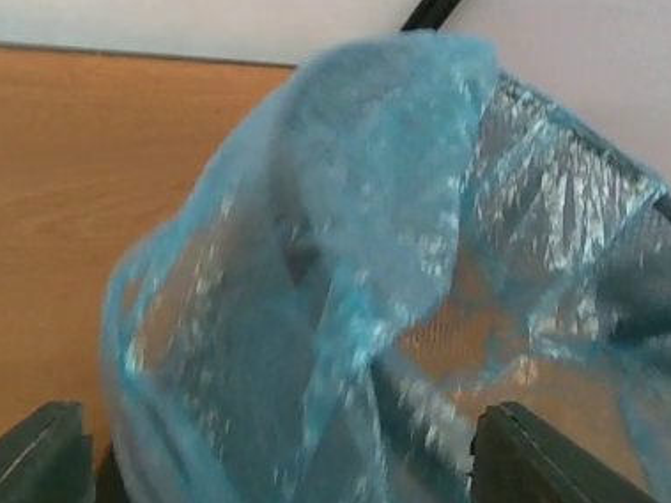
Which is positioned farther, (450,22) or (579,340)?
(450,22)

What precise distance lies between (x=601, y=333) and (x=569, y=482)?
11.07 inches

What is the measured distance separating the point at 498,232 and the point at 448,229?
133mm

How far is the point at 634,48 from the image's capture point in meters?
0.728

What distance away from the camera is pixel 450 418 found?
0.151 meters

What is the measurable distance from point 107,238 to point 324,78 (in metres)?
0.310

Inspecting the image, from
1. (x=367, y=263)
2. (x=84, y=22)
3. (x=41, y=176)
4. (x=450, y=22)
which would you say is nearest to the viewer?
(x=367, y=263)

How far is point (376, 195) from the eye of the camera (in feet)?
0.636

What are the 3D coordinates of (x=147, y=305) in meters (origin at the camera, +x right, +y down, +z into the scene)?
(-0.048, 0.014, 0.175)

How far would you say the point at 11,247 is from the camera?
0.436 m

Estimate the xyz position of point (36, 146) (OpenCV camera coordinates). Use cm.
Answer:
(-22.6, -7.9, 50.2)

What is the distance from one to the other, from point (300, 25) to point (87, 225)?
40.1cm

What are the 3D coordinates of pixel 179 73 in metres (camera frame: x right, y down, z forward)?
(-0.154, -0.176, 0.663)

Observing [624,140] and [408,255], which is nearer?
[408,255]

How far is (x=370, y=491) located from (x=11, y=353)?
0.315 meters

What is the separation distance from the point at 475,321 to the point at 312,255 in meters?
0.201

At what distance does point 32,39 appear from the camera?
588mm

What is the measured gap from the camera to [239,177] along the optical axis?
0.613 feet

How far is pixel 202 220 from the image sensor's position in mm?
185

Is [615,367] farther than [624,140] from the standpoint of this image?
No

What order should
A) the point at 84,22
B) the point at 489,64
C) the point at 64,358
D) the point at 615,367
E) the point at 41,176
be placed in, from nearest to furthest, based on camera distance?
the point at 489,64, the point at 615,367, the point at 64,358, the point at 41,176, the point at 84,22

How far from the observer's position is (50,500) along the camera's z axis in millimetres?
83

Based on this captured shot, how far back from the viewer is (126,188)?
0.527m
